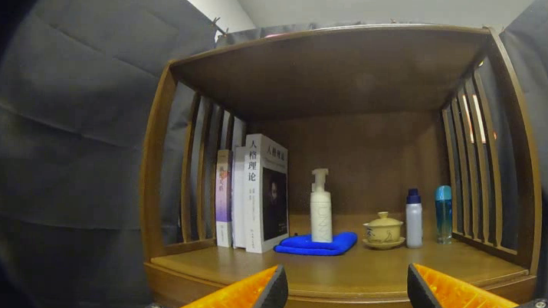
Q: Judging from the image, how far is the countertop near 354,272 from the spot at 482,47?
A: roughly 44.0 centimeters
Q: nearer the camera? the spot at 449,158 or the countertop near 354,272
A: the countertop near 354,272
Q: So is the spot at 275,78 further from the camera than 100 centimeters, would you say?
A: no
Q: Give the depth of the spot at 465,290 relative to the camera.
A: roughly 7.8 centimeters
Q: Find the depth of the spot at 296,13.
A: roughly 227.3 centimeters
Q: Work out how far the spot at 535,45 is from the spot at 296,13.
A: roughly 224.0 centimeters
Q: What's the camera's distance to the spot at 535,45?
A: roughly 62.5 centimeters
Q: Quick one: depth of the spot at 482,47?
A: roughly 25.0 centimeters
